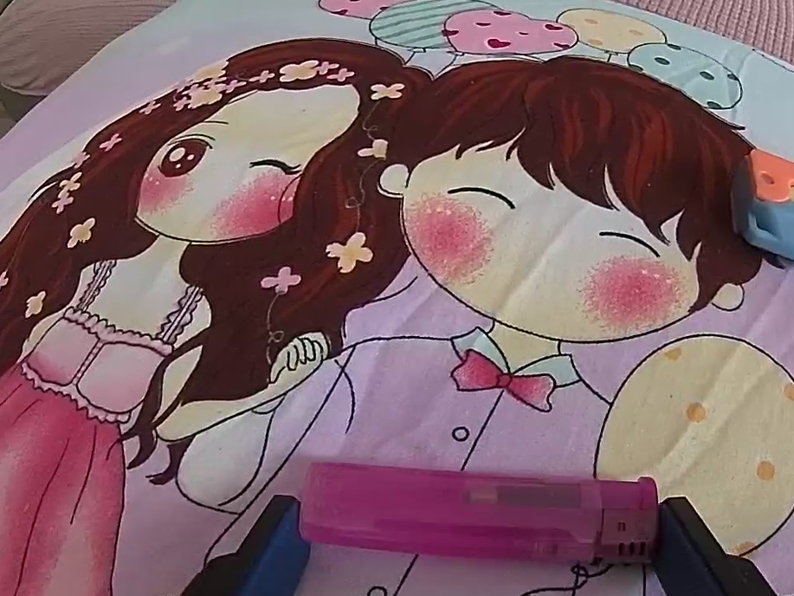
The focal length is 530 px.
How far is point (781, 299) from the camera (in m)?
0.146
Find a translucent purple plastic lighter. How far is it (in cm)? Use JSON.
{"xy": [479, 511], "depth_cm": 10.9}
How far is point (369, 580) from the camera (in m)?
0.108
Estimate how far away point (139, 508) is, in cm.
11.0
